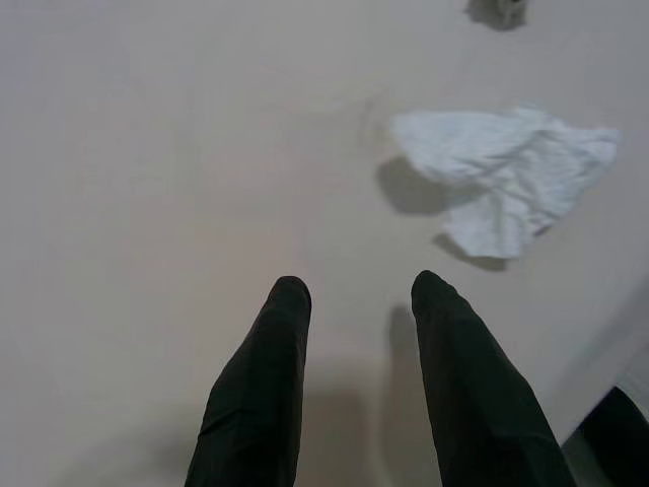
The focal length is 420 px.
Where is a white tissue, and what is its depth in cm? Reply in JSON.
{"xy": [514, 171], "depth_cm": 13.0}
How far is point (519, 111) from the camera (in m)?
0.131
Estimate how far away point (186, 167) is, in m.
0.153
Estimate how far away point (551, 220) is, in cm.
13.3
